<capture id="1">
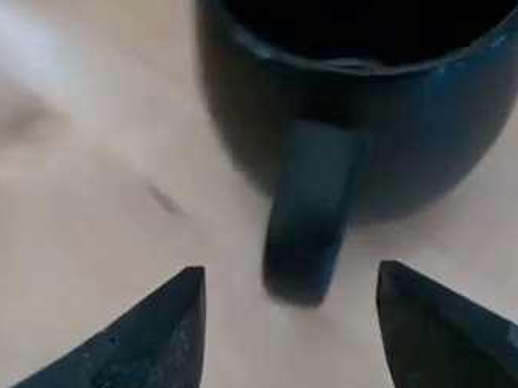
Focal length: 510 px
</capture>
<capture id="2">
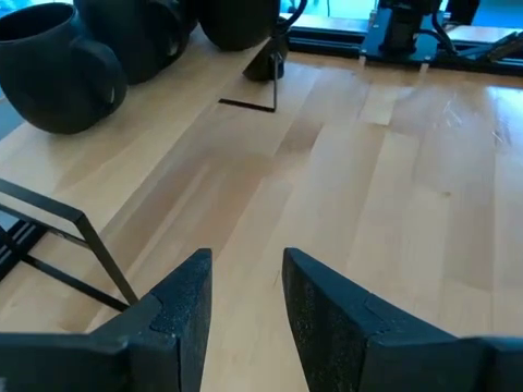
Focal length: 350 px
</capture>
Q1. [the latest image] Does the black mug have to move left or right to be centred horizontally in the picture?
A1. right

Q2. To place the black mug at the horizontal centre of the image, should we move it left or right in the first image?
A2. left

